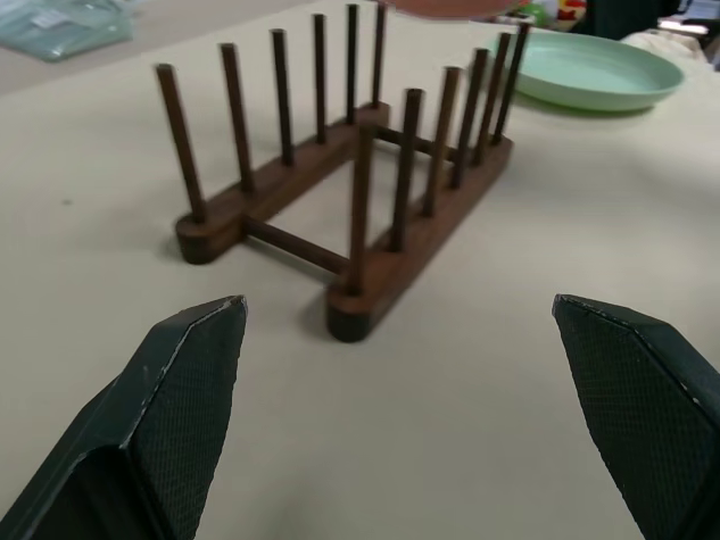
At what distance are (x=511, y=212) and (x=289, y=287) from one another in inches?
5.90

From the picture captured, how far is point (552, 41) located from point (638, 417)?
0.568 m

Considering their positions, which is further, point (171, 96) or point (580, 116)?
point (580, 116)

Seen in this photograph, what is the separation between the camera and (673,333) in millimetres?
74

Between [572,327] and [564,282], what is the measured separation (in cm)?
15.2

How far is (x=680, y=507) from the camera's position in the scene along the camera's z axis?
0.063 m

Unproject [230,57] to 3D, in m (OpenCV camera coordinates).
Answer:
(-0.061, -0.100, 0.210)

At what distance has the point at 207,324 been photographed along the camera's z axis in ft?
0.267

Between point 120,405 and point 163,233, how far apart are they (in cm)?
20.8

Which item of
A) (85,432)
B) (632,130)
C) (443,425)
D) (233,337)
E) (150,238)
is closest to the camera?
(85,432)

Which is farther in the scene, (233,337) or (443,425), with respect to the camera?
(443,425)

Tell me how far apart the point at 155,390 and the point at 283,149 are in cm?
23.0

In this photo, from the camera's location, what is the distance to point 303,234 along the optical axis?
0.845 ft

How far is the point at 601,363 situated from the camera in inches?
3.31

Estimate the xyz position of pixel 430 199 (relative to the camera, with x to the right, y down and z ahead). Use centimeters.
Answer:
(3.7, -3.7, 23.8)

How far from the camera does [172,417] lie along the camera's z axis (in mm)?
65

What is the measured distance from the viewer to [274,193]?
0.860 ft

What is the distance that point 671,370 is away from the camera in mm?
66

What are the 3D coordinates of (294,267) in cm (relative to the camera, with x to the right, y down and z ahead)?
(-3.4, -0.1, 23.4)

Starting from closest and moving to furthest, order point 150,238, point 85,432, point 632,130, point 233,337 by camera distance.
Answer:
point 85,432 → point 233,337 → point 150,238 → point 632,130

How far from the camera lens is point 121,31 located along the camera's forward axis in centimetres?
50.4

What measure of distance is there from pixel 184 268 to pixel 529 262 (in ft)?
0.599

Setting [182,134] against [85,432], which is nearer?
[85,432]
